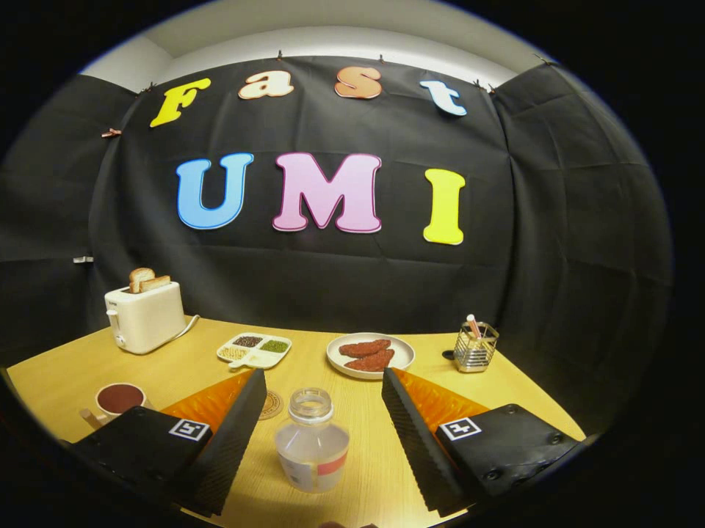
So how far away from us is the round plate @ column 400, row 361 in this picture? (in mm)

Maybe 461 mm.

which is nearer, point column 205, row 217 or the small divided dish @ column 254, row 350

It looks like the small divided dish @ column 254, row 350 is nearer.

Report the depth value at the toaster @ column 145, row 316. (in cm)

Estimated at 38 cm.

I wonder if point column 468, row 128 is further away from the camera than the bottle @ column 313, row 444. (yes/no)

yes

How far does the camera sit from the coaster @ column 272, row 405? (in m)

0.28 m, roughly.

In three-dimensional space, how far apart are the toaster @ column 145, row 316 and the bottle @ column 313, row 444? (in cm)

I get 51 cm.

